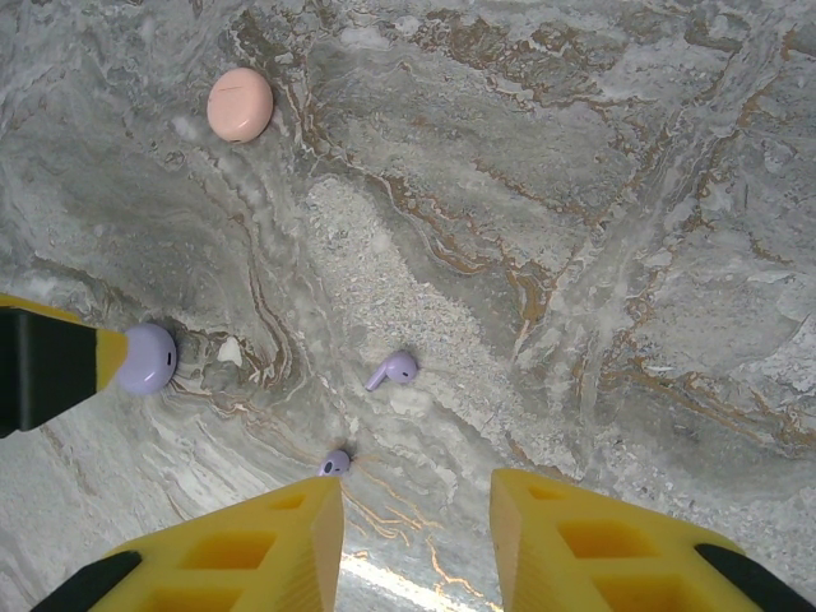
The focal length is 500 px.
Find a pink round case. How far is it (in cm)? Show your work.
Pixel: (240, 105)
Edges: (240, 68), (240, 140)
Apparent size = 140 - 68 = 72 px
Physical size ~ 4.8 cm
Distance from the camera = focal length * physical size / apparent size = 500 * 4.8 / 72 = 33.3 cm
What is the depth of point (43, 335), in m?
0.250
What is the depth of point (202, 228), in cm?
35.4
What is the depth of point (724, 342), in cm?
21.3
